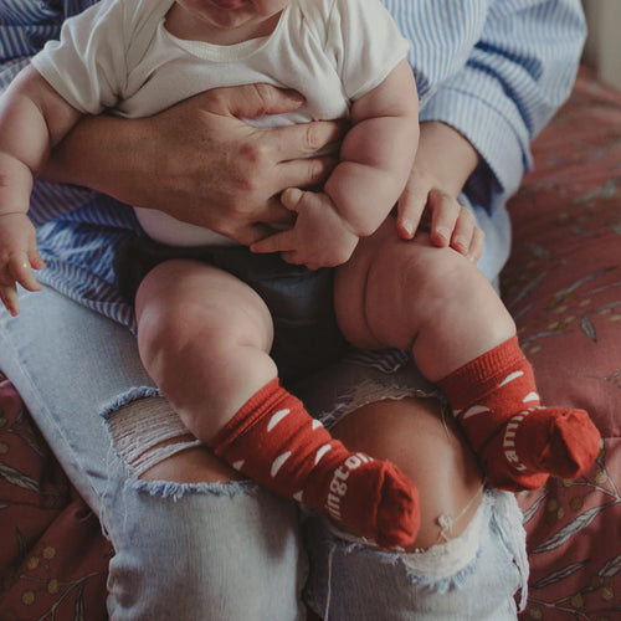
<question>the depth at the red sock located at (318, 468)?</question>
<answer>Approx. 55.4 cm.</answer>
